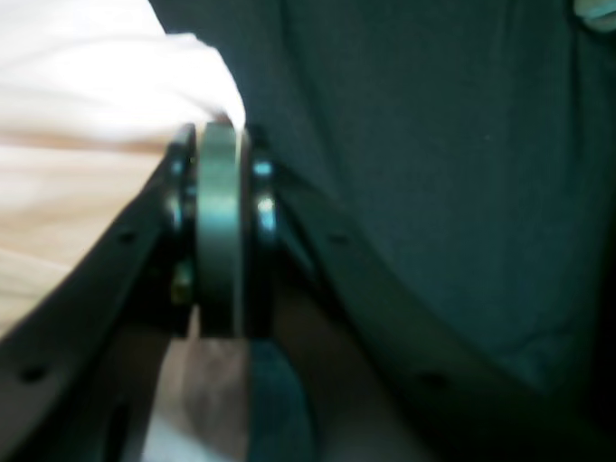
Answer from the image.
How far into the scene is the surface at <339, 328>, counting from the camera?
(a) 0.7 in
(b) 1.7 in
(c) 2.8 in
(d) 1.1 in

c

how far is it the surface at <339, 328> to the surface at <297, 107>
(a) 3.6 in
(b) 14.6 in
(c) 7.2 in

c

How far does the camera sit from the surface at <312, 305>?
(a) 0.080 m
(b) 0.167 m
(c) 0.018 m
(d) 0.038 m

a

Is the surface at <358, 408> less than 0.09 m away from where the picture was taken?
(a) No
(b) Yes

b

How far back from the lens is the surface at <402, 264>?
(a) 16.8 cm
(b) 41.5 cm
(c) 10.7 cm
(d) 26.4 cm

d

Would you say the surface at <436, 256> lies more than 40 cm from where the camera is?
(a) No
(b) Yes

a

